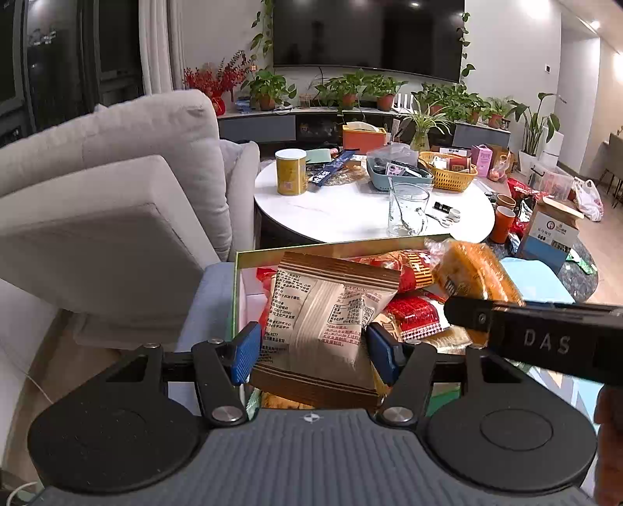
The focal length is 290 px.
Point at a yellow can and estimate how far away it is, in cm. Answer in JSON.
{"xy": [291, 160], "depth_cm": 74.3}
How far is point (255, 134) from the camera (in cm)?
203.8
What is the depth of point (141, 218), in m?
0.283
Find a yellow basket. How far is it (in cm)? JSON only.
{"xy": [446, 180], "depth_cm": 82.3}
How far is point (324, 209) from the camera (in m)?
0.745
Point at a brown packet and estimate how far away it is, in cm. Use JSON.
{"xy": [323, 303], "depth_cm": 14.9}
